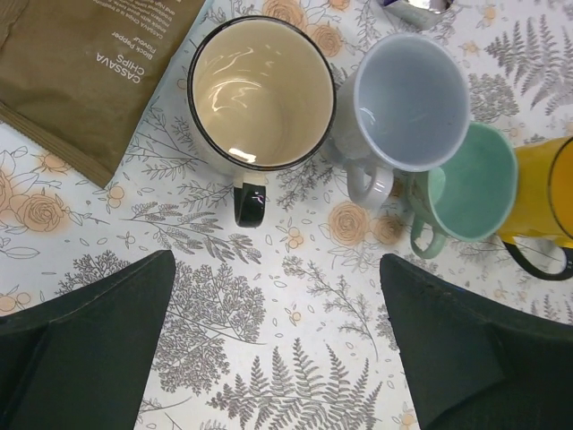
Q: What would you say the width of the white mug at (403, 109) is?
A: 7.7 cm
Q: How long is the white mug at (403, 109) in reality?
A: 11.8 cm
Q: How far back from the lens is the cream mug at (261, 90)?
A: 26.7 cm
